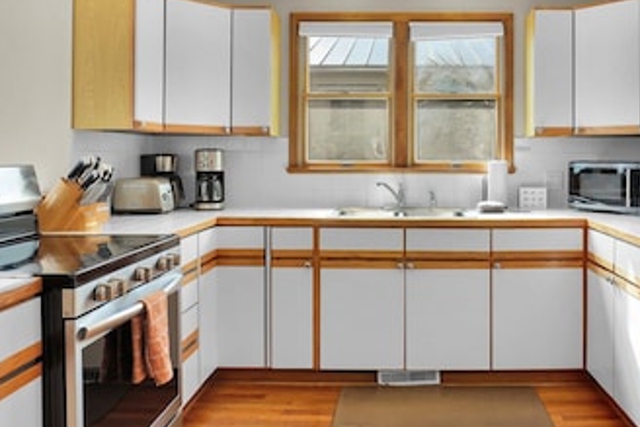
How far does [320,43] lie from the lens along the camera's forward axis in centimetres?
372

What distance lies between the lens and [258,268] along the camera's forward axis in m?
3.18

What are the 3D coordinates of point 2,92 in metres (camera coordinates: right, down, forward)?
(-1.53, -0.61, 3.05)

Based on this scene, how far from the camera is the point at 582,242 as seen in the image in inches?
114

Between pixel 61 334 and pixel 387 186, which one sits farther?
pixel 387 186

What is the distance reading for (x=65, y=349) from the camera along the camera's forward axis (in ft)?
5.70

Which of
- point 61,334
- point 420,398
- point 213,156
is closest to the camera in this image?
point 61,334

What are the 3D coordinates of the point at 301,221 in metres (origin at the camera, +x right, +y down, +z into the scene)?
(-0.08, 0.03, 3.09)

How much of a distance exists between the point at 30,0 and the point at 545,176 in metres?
3.02

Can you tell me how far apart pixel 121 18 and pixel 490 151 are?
226cm

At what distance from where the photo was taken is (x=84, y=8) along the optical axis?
2973mm

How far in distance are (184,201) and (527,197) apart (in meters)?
2.15

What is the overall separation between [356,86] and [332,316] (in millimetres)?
1501

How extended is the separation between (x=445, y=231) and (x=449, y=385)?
2.72 ft

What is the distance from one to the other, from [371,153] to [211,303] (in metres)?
1.36

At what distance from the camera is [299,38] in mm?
3688

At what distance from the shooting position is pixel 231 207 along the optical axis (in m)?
3.75

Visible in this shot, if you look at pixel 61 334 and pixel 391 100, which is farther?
pixel 391 100

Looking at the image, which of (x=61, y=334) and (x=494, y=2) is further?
(x=494, y=2)

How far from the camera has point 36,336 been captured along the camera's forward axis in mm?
1729

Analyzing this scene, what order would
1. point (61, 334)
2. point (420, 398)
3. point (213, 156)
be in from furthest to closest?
point (213, 156), point (420, 398), point (61, 334)

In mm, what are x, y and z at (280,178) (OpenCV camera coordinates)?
(-236, -239, 3793)

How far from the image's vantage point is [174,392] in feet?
7.97
